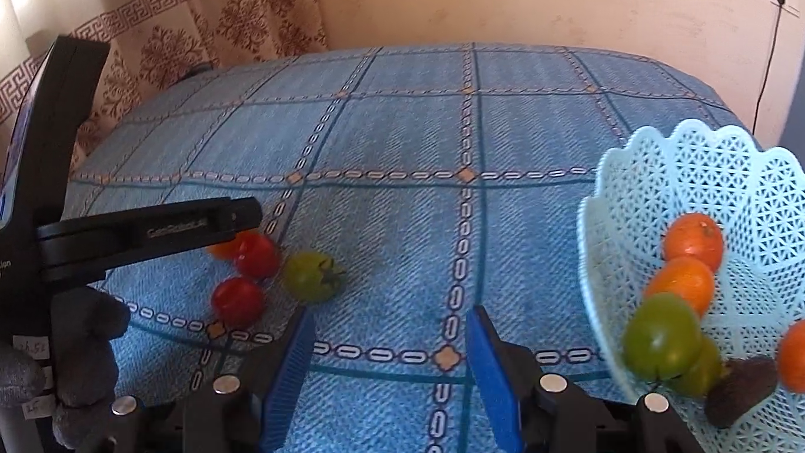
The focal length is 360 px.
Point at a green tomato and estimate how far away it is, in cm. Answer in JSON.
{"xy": [310, 276], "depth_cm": 17.8}
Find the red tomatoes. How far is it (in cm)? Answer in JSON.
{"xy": [238, 301], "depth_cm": 17.6}
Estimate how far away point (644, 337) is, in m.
0.10
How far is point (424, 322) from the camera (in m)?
0.17
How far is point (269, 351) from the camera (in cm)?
9.1
